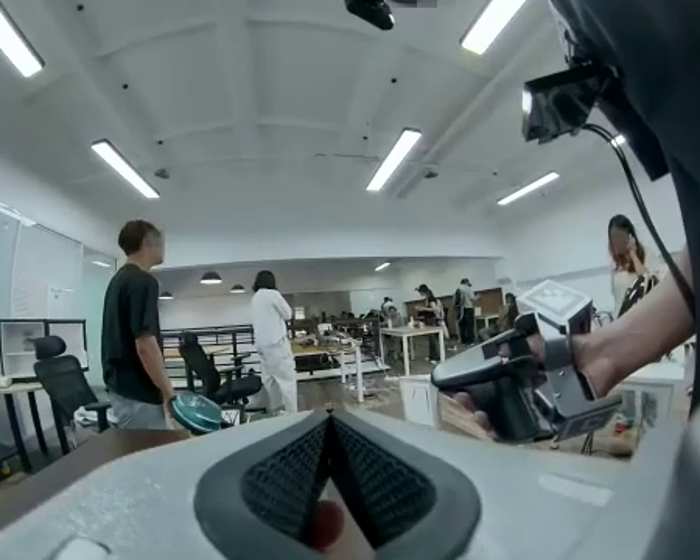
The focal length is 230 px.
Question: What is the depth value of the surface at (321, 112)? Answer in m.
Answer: 2.87 metres

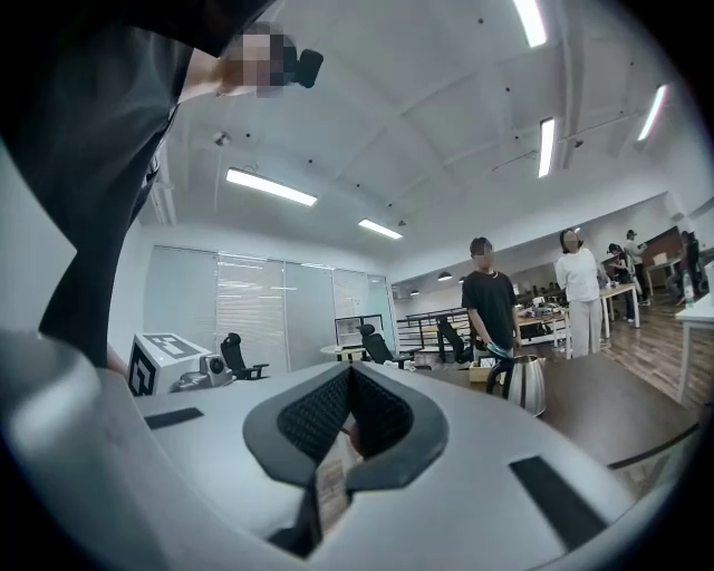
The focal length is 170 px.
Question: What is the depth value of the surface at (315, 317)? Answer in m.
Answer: 3.28 metres

